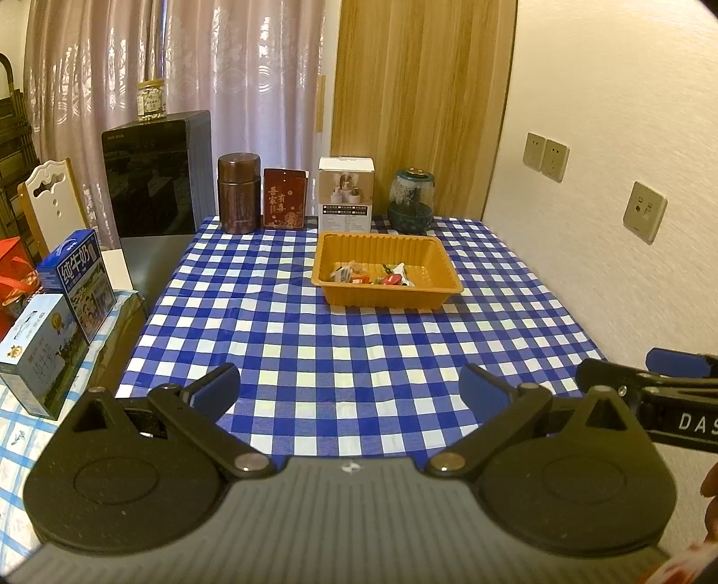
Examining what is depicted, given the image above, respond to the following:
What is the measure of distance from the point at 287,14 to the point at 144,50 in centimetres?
76.0

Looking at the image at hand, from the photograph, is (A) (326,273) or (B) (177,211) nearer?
(A) (326,273)

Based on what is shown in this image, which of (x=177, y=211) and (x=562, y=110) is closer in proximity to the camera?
(x=562, y=110)

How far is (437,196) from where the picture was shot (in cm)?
98.5

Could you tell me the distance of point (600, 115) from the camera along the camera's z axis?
48.9cm

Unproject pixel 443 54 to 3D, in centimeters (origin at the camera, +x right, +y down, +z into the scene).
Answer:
(25.5, -63.1, 73.6)

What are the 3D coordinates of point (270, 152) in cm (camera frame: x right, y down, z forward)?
(-42.1, -69.6, 164.3)

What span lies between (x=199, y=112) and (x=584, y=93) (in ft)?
3.782

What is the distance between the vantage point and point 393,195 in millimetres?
885

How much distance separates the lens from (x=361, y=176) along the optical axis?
0.772m

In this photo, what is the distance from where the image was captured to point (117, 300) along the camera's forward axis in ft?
3.199

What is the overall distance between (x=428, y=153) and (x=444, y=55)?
30.1cm

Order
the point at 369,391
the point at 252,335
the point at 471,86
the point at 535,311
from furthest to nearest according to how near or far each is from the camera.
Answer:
1. the point at 471,86
2. the point at 535,311
3. the point at 252,335
4. the point at 369,391

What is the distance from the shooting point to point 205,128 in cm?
101.3

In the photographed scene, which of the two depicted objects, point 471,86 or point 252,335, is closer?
point 252,335

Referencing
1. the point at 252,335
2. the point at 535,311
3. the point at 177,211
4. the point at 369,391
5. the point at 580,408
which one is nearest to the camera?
the point at 580,408

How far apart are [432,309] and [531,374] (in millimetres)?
231

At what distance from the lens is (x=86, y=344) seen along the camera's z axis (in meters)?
0.764

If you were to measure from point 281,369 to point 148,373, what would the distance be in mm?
214

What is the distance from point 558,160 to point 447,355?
1.809 ft

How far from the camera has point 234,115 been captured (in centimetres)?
150.8

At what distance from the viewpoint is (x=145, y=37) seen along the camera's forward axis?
111.1 centimetres

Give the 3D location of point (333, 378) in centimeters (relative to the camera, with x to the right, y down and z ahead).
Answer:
(-2.5, 13.9, 48.1)
